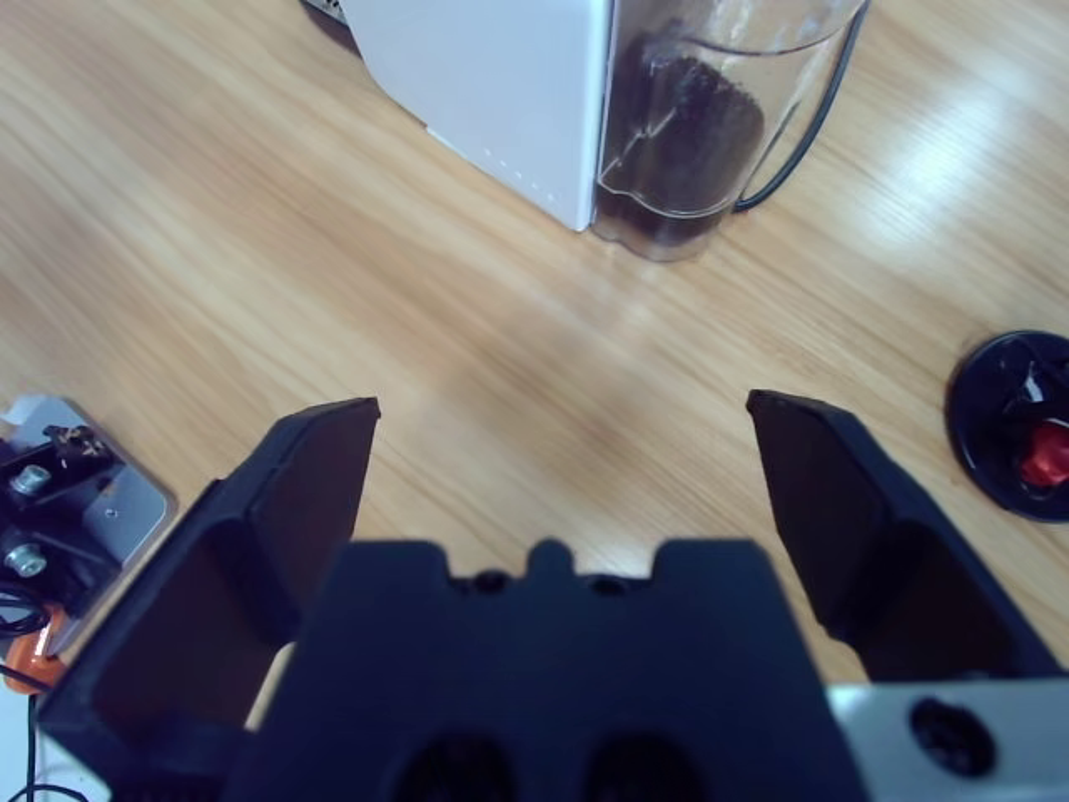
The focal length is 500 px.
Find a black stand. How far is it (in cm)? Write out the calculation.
Pixel: (1011, 420)
Endpoints: (1006, 333), (1006, 508)
Size in pixels = 508 - 333 = 175 px
Actual size ≈ 10.0 cm
Depth = focal length · actual size / size in pixels = 500 · 10.0 / 175 = 28.6 cm
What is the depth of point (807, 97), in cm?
31.7
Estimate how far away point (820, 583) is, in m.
0.090
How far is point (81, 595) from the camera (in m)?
0.261
